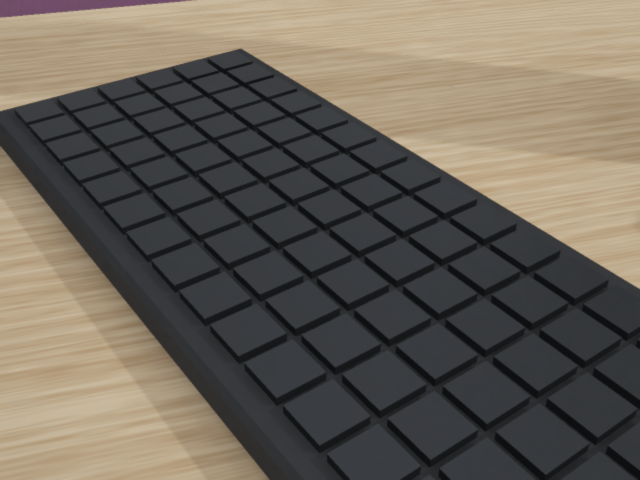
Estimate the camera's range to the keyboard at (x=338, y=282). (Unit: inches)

9.5 inches.

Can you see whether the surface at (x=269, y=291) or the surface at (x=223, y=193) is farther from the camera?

The surface at (x=223, y=193).

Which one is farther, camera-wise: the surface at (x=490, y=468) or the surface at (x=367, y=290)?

The surface at (x=367, y=290).

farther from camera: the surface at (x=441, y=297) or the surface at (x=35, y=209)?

The surface at (x=35, y=209).

